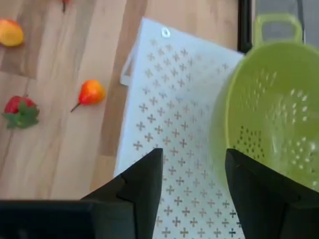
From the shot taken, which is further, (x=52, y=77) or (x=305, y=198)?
(x=52, y=77)

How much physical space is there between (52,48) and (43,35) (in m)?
0.021

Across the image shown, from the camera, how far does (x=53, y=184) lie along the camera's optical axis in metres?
0.270

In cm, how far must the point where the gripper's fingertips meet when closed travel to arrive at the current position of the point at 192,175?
8.2

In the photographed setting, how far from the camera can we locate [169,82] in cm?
19.5

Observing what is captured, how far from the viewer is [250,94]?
0.606 feet

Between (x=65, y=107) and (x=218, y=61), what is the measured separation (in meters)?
0.202

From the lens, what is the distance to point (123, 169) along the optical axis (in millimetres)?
167

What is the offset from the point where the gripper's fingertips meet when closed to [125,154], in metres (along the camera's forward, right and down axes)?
(0.061, -0.044, 0.008)

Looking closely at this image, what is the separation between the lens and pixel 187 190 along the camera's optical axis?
18.0cm

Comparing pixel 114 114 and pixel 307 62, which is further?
pixel 114 114

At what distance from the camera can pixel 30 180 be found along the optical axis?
264 mm

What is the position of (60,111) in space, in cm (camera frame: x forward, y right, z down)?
(29.0, -12.7, -1.0)

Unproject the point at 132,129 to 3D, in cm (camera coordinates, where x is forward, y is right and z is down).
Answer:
(17.5, -2.2, 0.8)

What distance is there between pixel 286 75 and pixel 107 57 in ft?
0.793

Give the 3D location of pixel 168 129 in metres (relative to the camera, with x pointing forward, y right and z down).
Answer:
(0.185, 0.008, 0.009)

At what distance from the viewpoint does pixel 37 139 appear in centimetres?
27.5

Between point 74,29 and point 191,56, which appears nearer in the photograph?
point 191,56

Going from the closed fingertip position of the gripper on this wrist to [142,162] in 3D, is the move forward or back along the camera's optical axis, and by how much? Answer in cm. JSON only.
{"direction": "back", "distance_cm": 2.0}

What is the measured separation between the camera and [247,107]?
0.613ft

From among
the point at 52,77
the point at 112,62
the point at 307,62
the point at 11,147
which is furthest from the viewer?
the point at 112,62

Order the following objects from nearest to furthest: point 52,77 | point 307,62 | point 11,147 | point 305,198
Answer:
point 305,198
point 307,62
point 11,147
point 52,77

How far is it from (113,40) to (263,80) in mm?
236

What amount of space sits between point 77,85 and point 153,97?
160 millimetres

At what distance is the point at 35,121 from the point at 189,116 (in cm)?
19.3

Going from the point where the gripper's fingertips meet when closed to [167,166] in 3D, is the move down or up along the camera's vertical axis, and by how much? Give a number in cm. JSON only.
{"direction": "down", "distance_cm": 2.0}

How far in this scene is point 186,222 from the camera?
0.174 metres
